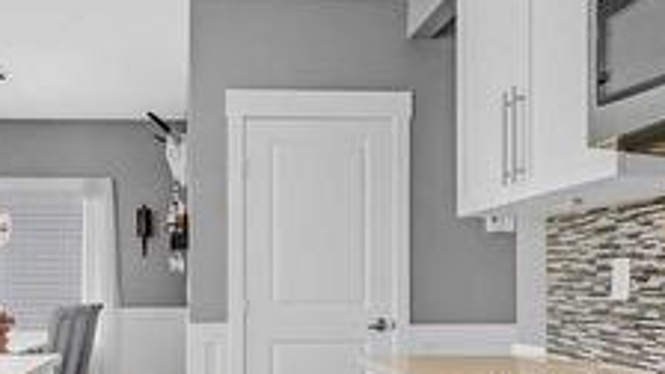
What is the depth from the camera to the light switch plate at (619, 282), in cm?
233.0
